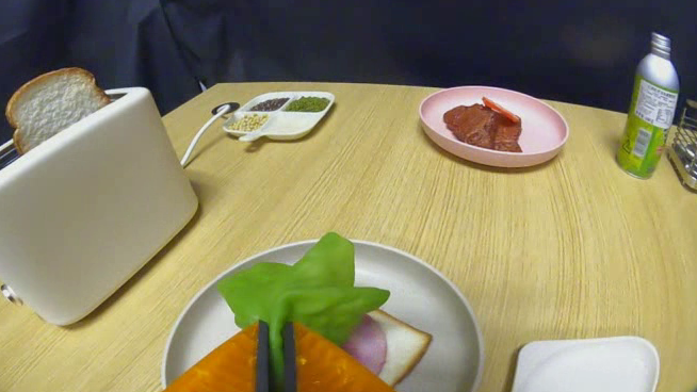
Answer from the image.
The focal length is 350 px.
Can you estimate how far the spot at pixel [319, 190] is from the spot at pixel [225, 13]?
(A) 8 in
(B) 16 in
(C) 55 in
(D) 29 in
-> (D) 29 in
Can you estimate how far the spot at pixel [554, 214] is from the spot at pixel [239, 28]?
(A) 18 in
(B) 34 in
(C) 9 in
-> (B) 34 in
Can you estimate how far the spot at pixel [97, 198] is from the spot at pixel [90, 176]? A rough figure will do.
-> 1 in
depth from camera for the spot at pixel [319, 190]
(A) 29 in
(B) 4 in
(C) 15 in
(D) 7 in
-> (C) 15 in
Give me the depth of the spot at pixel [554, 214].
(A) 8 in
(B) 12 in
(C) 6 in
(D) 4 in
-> (B) 12 in
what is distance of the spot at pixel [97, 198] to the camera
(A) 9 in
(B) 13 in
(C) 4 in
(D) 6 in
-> (A) 9 in
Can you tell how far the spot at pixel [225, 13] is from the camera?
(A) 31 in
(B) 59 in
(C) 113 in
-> (A) 31 in
